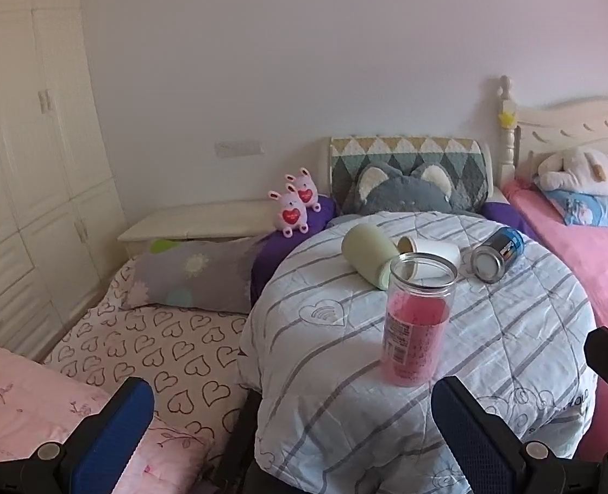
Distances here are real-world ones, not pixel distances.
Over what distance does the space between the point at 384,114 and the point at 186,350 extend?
127.2 centimetres

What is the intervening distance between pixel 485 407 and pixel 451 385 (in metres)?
0.275

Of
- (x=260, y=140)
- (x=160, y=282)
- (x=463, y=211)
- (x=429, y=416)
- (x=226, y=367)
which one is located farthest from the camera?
(x=260, y=140)

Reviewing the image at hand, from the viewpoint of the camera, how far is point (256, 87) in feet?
4.929

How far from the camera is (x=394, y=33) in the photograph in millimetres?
1226

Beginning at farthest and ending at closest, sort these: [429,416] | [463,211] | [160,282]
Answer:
[160,282]
[463,211]
[429,416]

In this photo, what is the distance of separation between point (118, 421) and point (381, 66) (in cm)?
156.0

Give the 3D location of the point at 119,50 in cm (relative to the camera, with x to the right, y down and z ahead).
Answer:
(-106.3, -120.7, 152.6)

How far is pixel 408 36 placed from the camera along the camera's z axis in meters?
1.212

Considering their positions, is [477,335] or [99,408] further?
[99,408]

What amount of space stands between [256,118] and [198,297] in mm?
918

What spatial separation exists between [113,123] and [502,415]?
2252mm

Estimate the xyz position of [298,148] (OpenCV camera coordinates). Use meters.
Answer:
(-0.024, -0.485, 1.594)

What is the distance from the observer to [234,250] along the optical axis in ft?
4.213

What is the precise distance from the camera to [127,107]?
1.691m

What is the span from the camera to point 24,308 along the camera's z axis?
1.275m

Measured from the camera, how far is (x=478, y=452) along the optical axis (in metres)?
0.071

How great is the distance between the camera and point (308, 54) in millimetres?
1371

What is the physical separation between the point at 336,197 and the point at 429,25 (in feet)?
2.970

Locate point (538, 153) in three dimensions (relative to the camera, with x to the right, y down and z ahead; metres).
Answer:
(1.080, -0.461, 1.230)

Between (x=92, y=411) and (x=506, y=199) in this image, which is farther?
(x=506, y=199)

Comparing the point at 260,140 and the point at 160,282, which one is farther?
the point at 260,140

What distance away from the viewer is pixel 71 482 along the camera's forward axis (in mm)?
49
